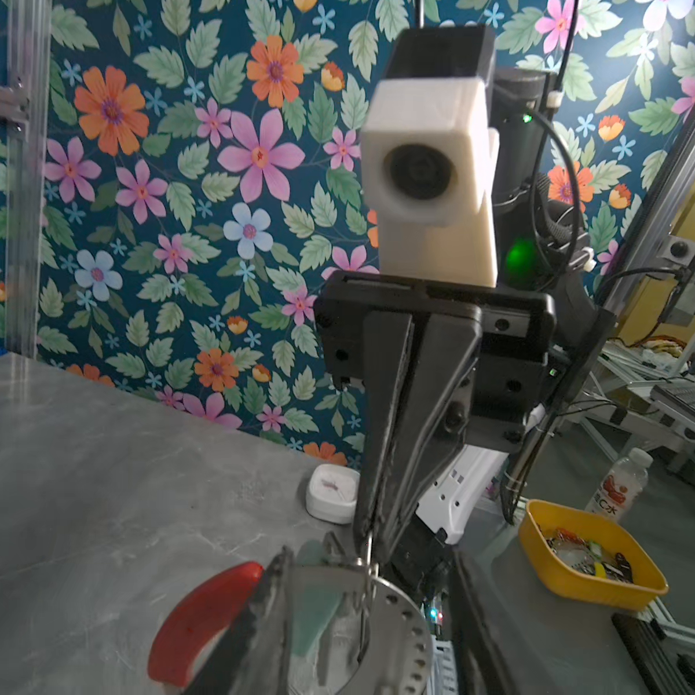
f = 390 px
Is the yellow bin at (581, 527) under 100 millimetres across? (Y/N)
N
Holding the camera still, in which sideways direction must the bottle be moved to be centred in the image?
left
